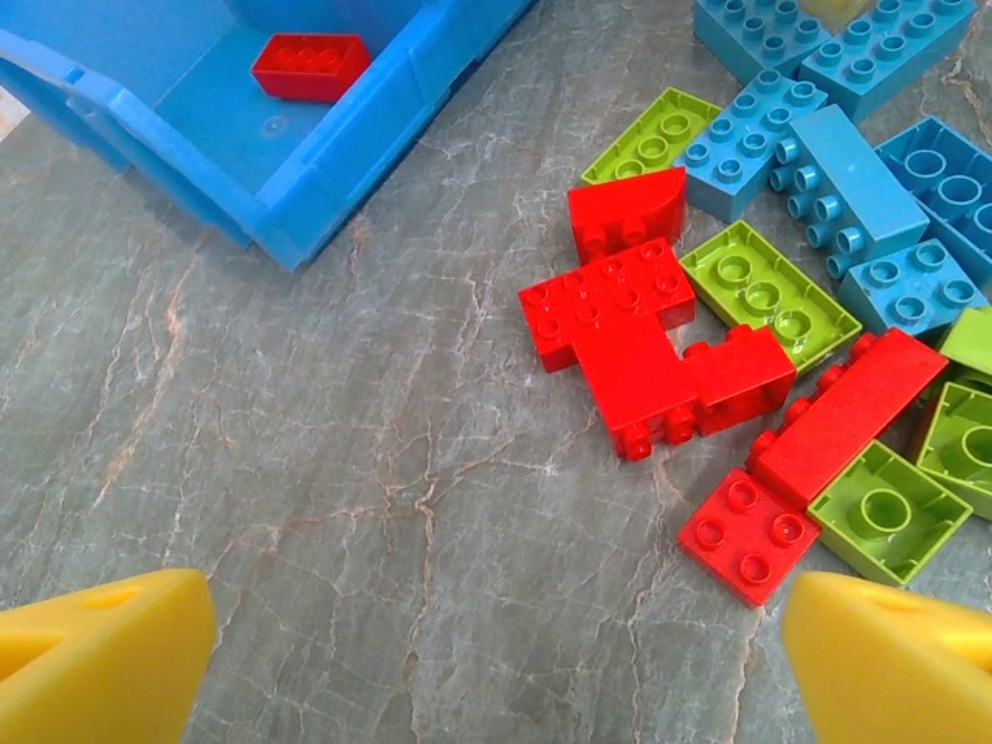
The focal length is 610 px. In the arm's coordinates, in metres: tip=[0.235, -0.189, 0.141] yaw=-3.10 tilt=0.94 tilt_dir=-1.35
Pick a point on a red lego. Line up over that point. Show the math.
Red lego: at (315, 68)
Where the gripper would land: (592, 642)
Error right in the image ~ -0.132 m
Error up in the image ~ 0.302 m
Image right, in the arm's axes = (cos(yaw), sin(yaw)) = (cos(-3.10), sin(-3.10)) = (-0.999, -0.042)
Image up, in the arm's axes = (-sin(yaw), cos(yaw)) = (0.042, -0.999)
Move = error right * image right + error up * image up = -0.132 * (-0.999, -0.042) + 0.302 * (0.042, -0.999) = (0.145, -0.296) m
Goal = tip + move = (0.235, -0.189) + (0.145, -0.296) = (0.380, -0.485) m
Length of the move = sqrt(0.145**2 + (-0.296)**2) = 0.330 m
Lined up already (within 0.02 m)? 0.330 >= 0.02, so no
